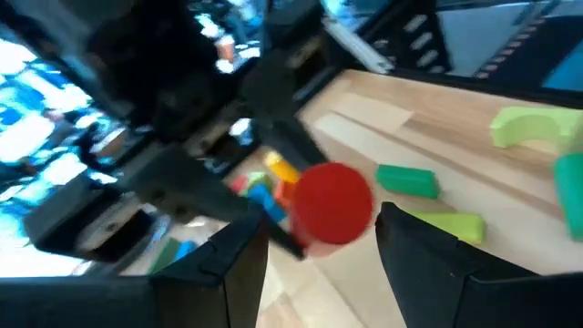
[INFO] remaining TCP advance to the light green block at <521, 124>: 165 mm
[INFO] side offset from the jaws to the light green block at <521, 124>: right: 195 mm
